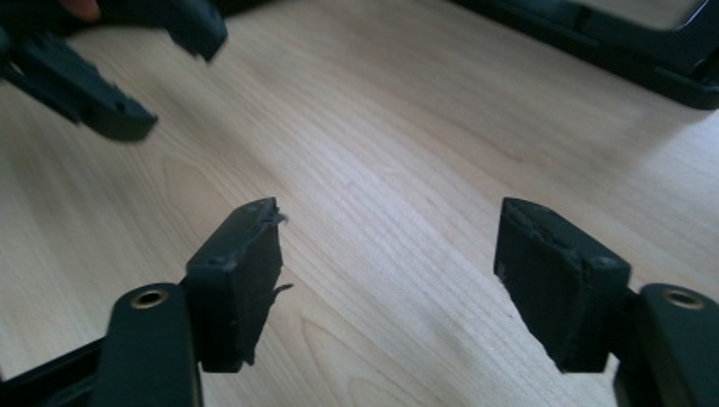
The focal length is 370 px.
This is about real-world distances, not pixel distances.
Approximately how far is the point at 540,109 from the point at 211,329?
0.638ft

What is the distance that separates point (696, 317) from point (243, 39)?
0.274m

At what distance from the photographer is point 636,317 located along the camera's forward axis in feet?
0.209

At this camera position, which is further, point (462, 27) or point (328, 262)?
point (462, 27)

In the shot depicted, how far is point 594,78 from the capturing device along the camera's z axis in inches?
8.00

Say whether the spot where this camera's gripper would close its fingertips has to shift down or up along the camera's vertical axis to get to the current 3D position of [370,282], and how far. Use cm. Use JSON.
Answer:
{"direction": "down", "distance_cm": 2.9}

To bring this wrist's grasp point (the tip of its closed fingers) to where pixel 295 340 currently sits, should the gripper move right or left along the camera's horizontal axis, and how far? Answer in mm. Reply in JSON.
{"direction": "left", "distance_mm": 35}

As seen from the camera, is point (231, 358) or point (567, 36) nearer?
point (231, 358)

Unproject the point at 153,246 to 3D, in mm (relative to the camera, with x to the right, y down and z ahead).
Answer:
(-104, 22, 186)

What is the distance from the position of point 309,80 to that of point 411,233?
0.395 feet

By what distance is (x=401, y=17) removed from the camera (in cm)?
24.8

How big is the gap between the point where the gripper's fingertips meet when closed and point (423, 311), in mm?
61

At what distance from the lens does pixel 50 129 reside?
9.36 inches

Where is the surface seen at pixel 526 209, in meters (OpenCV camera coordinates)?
(0.041, 0.002, 0.090)

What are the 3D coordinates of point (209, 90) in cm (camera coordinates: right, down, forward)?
(-9.6, -7.2, 23.6)

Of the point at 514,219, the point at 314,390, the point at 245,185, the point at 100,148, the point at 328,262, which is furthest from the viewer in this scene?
the point at 100,148

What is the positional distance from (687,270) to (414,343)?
0.116 meters

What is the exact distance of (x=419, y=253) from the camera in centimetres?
16.7

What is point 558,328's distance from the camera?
2.90 inches

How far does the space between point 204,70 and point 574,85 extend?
0.749ft

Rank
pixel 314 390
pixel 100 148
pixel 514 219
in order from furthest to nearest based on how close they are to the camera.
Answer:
pixel 100 148 → pixel 314 390 → pixel 514 219

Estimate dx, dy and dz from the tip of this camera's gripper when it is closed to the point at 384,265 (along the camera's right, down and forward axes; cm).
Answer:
(0.3, 2.1, 5.4)

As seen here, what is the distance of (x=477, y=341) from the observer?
0.147m

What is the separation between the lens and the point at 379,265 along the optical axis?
16.7 centimetres

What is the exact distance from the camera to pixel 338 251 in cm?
17.2

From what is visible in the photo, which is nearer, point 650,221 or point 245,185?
point 650,221

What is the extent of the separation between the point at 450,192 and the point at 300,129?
91 millimetres
